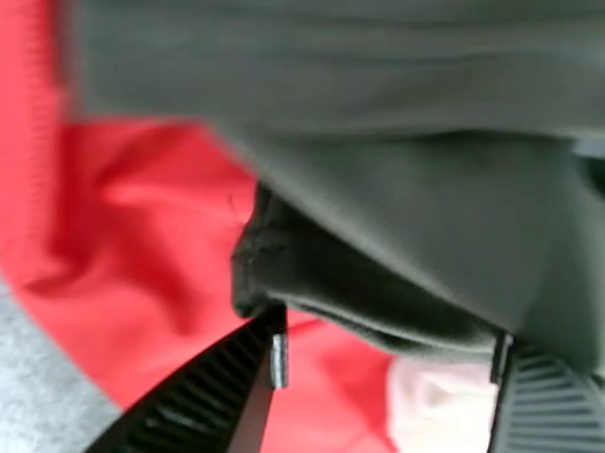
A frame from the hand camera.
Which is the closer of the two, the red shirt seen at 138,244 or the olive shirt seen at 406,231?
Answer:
The closer one is the olive shirt.
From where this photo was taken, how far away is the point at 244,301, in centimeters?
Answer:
It's roughly 13.7 centimeters from the lens.
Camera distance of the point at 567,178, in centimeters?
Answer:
11.4 centimeters or so.
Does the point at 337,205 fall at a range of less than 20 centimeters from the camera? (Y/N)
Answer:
Y
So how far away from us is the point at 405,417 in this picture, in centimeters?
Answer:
It's about 18.3 centimeters away.
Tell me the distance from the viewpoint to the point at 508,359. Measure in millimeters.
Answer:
Roughly 105 millimeters from the viewpoint.
